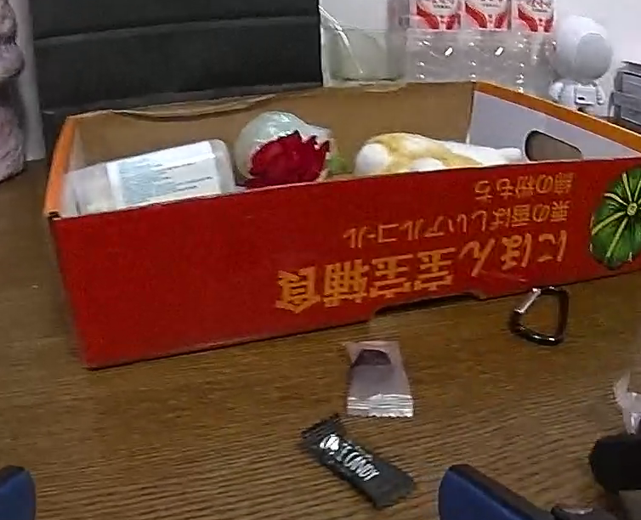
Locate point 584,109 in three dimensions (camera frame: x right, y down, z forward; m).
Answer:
(0.332, -0.191, 0.732)

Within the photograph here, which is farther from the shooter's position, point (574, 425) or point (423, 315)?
point (423, 315)

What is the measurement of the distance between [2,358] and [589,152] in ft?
1.22

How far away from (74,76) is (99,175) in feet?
0.79

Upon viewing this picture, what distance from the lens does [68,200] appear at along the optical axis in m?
0.28

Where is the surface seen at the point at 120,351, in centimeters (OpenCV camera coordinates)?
(-8.5, 3.9, 26.0)

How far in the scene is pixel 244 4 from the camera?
0.53 m

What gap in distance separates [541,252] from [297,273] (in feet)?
0.43

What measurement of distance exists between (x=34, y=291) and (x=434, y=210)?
222 millimetres

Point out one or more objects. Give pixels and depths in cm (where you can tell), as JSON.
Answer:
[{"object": "red cardboard box", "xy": [361, 248], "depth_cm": 27.5}, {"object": "black candy packet", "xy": [357, 465], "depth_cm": 20.5}, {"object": "pale yellow soft toy", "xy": [421, 152]}]

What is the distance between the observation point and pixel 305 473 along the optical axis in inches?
8.12

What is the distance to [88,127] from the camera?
1.404ft

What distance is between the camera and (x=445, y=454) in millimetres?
213

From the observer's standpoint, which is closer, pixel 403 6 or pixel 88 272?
pixel 88 272

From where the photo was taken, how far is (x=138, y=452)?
21.5cm

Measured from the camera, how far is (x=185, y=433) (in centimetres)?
22.4

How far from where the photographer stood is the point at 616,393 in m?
0.23

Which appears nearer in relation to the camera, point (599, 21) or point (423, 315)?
point (423, 315)
